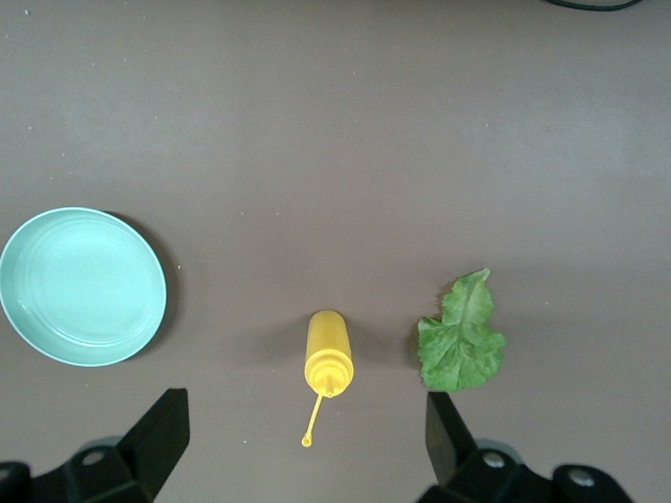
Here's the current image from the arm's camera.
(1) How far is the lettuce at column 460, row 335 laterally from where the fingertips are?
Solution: From here, 17.4 cm right.
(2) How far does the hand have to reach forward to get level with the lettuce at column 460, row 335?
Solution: It's 35.3 cm.
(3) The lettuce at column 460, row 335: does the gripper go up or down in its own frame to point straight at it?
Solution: It's down in the gripper's frame.
